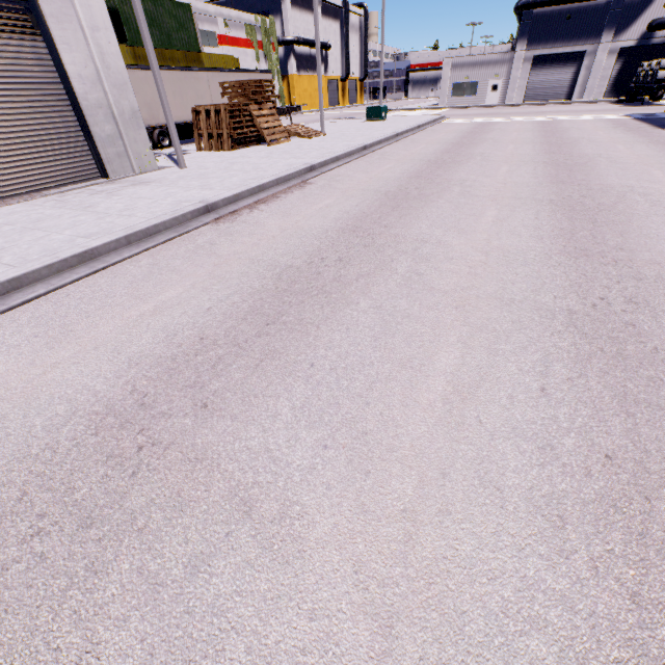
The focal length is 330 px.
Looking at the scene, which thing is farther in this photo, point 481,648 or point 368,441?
point 368,441

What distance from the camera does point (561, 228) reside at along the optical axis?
5.96 m

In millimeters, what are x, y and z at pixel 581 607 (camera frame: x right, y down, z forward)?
(1244, 1374, 1662)

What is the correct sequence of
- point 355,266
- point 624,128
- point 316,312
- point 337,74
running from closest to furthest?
point 316,312
point 355,266
point 624,128
point 337,74

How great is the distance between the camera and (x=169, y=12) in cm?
2303

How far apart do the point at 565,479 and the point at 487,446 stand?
49cm

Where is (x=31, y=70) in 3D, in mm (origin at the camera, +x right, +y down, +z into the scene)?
(-8517, -7428, 9414)

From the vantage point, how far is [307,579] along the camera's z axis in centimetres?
182

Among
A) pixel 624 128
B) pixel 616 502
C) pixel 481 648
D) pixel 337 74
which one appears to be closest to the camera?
pixel 481 648

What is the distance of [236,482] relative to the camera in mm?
2301

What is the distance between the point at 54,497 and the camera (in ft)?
7.49

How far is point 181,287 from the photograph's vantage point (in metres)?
4.81

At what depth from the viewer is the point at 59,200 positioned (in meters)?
8.80

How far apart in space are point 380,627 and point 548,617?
824 mm

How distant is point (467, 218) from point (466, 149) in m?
9.76

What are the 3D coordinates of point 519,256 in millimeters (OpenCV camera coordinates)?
(2853, -1168, 5086)

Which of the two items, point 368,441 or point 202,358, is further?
point 202,358

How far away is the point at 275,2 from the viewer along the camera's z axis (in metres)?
49.3

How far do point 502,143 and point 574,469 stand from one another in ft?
55.0

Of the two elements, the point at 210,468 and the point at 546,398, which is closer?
the point at 210,468

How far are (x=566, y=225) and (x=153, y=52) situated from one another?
12505 millimetres

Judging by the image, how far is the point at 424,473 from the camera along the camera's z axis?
90.0 inches

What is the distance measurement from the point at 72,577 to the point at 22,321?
3.75 meters
